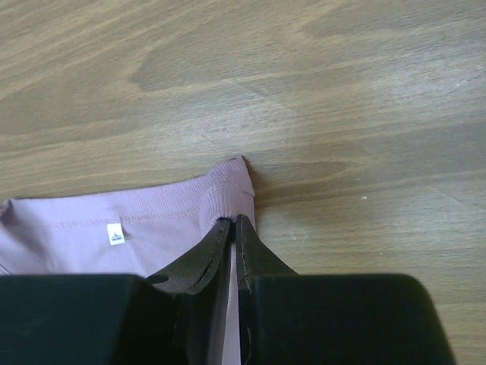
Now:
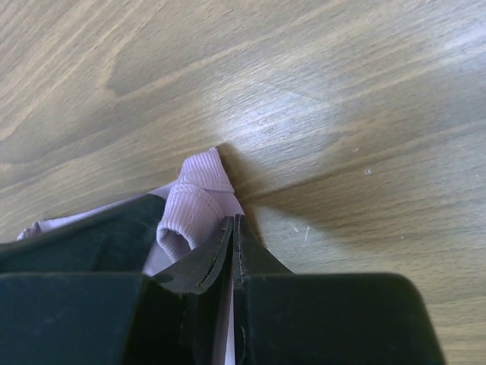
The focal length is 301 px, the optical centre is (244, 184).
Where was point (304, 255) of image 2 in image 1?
[297, 260]
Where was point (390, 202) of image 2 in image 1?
[377, 224]
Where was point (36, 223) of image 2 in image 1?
[9, 201]
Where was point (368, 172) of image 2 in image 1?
[364, 198]
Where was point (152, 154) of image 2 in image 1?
[166, 151]
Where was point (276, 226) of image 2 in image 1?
[277, 233]
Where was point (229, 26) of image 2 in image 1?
[270, 55]
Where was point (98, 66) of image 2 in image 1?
[125, 58]
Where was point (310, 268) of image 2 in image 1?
[300, 271]
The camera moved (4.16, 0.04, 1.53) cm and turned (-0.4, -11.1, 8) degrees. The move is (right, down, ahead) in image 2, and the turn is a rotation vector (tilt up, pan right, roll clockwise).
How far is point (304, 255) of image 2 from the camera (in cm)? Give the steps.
Same point in image 1: (297, 260)
Lens distortion: small
With the camera's turn undone = (297, 260) rotated by (0.4, 11.1, -8) degrees = (371, 249)
Parallax in x = 371 - 304 = 67 px
Pixels from centre = 371 - 244 = 127 px
Depth = (focal length · move right - pixels from centre · move ahead) / parallax = (301 · 4.16 - 127 · 1.53) / 67 = (1252.16 - 194.31) / 67 = 1057.85 / 67 = 15.8 cm
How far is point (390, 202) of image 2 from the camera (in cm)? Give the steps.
Same point in image 1: (377, 224)
Lens distortion: small
With the camera's turn undone = (377, 224) rotated by (0.4, 11.1, -8) degrees = (459, 201)
Parallax in x = 459 - 390 = 69 px
Pixels from centre = 459 - 244 = 215 px
Depth = (focal length · move right - pixels from centre · move ahead) / parallax = (301 · 4.16 - 215 · 1.53) / 69 = (1252.16 - 328.95) / 69 = 923.21 / 69 = 13.4 cm
